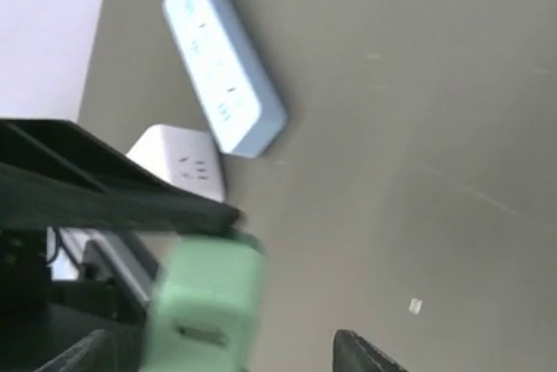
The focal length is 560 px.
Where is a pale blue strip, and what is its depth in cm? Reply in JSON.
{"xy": [224, 62], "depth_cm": 38.7}
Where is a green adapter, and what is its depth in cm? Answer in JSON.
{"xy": [200, 332], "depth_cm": 13.9}
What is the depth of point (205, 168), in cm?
42.1
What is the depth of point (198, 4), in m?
0.415
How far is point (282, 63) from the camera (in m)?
0.379
